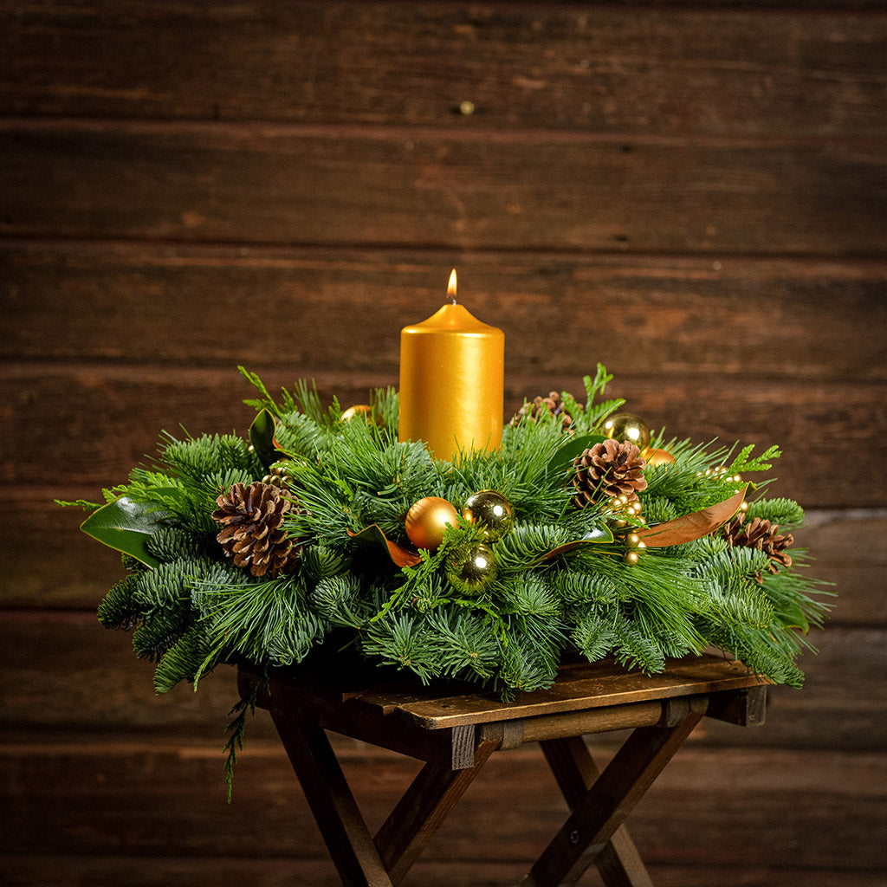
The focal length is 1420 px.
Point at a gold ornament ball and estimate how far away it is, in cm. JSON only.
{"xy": [472, 569], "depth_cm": 92.8}
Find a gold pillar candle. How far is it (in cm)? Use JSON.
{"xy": [451, 380], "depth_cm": 102.3}
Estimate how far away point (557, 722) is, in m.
0.973
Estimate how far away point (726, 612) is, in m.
0.991
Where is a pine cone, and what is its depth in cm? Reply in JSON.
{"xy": [256, 528], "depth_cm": 94.4}
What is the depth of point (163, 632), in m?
0.982
